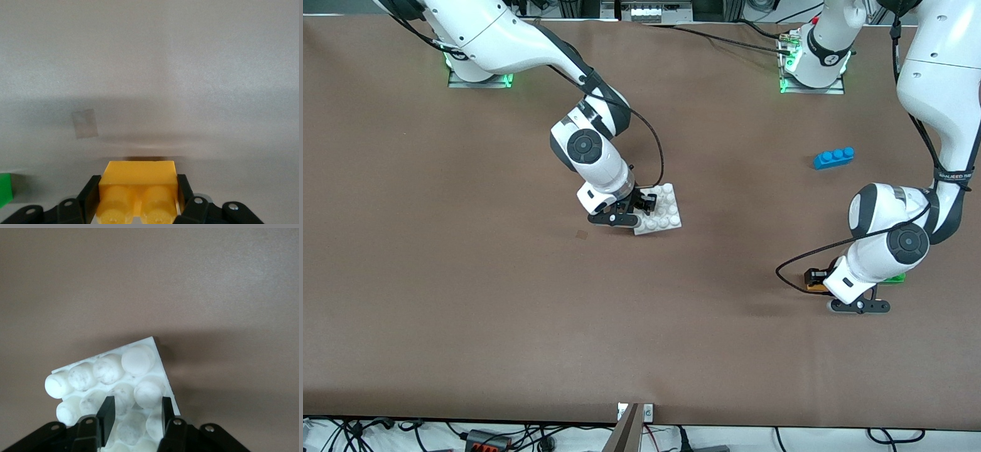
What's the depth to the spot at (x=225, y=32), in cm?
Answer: 18cm
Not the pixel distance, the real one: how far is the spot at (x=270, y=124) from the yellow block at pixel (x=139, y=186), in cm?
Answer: 15cm
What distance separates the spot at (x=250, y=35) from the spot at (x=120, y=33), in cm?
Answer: 13cm
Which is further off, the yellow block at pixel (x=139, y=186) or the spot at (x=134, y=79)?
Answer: the spot at (x=134, y=79)
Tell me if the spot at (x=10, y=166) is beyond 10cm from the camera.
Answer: yes
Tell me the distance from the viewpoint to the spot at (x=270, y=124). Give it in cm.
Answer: 19cm
